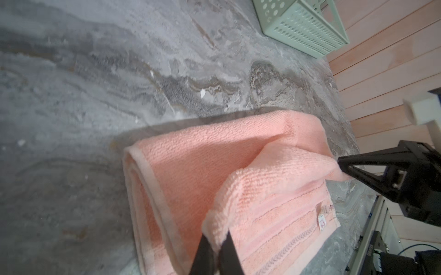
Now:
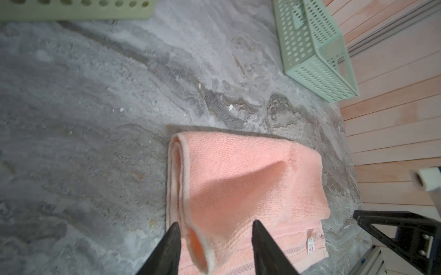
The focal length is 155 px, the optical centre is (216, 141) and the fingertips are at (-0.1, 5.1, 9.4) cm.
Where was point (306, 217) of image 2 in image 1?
[312, 192]
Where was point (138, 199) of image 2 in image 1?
[85, 267]
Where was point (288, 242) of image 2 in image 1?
[298, 227]
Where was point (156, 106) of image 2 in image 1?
[86, 121]
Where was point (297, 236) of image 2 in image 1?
[307, 217]
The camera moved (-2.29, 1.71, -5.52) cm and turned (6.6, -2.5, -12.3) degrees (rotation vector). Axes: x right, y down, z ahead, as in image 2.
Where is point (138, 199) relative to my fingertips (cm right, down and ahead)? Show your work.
In image 1: (85, 267)
Lens distortion: small
Corrected for the turn = (85, 267) rotated by (-6.6, 2.5, 12.3) degrees = (58, 260)
Parallax in x = 58 - 138 = -80 px
Pixels from centre = 58 - 216 = -158 px
Depth = (focal length * move right - pixels from centre * move ahead) / parallax = (155 * (-2.29) - (-158) * (-5.52)) / (-80) = (-354.95 - 872.16) / (-80) = -1227.11 / (-80) = 15.3 cm
Right of the camera ≈ -7.7 cm
Down from the camera ≈ 5.4 cm
From the fingertips = (right, down, depth) - fingertips = (-7.7, 5.4, 15.3) - (-0.1, 5.1, 9.4) = (-7.6, 0.3, 5.9) cm
Between the fingers? no
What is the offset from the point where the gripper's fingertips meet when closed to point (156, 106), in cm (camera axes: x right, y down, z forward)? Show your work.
In image 1: (86, 121)
Lens distortion: small
Corrected for the turn = (86, 121) rotated by (-6.6, 2.5, 12.3) degrees = (104, 114)
Parallax in x = 104 - 156 = -52 px
Pixels from centre = 104 - 216 = -112 px
Depth = (focal length * move right - pixels from centre * move ahead) / parallax = (155 * (-2.29) - (-112) * (-5.52)) / (-52) = (-354.95 - 618.24) / (-52) = -973.19 / (-52) = 18.7 cm
Right of the camera ≈ -7.2 cm
Down from the camera ≈ -3.9 cm
From the fingertips = (right, down, depth) - fingertips = (-7.2, -3.9, 18.7) - (-0.1, 5.1, 9.4) = (-7.1, -9.0, 9.3) cm
Between the fingers? no
